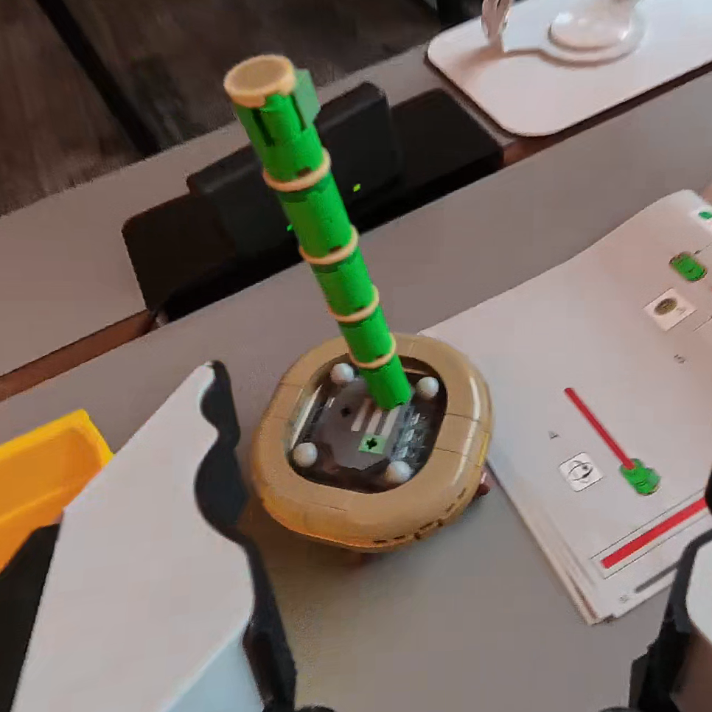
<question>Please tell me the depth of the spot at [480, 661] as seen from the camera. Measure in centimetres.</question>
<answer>About 22.4 centimetres from the camera.</answer>
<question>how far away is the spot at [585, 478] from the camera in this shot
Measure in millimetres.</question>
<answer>Close to 254 millimetres.</answer>
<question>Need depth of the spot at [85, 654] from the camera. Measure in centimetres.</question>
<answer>The depth is 7.3 centimetres.</answer>
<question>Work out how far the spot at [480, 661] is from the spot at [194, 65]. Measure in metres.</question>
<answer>Approximately 2.277 metres.</answer>
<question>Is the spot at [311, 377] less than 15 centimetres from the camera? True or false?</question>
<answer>false</answer>
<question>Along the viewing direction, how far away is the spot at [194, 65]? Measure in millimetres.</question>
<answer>It's 2170 millimetres away.</answer>
